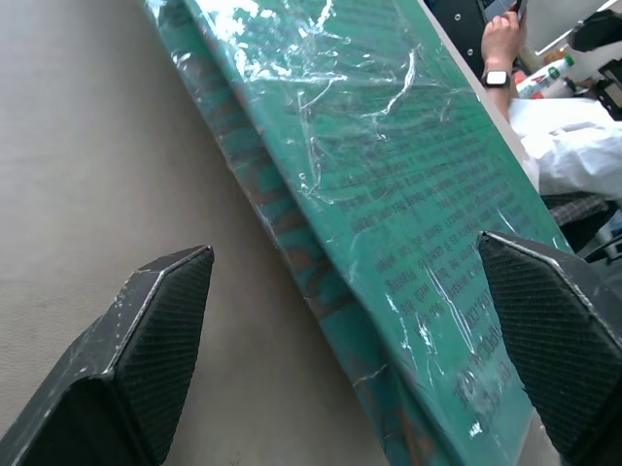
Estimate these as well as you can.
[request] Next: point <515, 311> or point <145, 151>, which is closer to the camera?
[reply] point <515, 311>
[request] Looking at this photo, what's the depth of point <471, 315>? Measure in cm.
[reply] approx. 12.3 cm
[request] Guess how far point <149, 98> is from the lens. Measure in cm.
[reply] approx. 13.1 cm
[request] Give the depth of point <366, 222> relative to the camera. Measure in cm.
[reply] approx. 11.1 cm
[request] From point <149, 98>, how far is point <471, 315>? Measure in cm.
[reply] approx. 13.1 cm
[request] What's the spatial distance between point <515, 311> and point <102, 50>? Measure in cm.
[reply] approx. 14.8 cm
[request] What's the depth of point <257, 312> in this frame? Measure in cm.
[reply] approx. 11.8 cm
